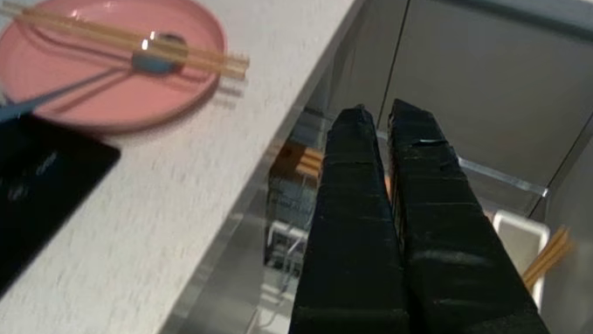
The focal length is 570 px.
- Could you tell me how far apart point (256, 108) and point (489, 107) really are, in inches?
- 19.4 inches
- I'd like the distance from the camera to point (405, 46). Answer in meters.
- 0.849 meters
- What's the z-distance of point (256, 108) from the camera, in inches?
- 20.3 inches
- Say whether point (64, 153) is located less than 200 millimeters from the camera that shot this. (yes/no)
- No
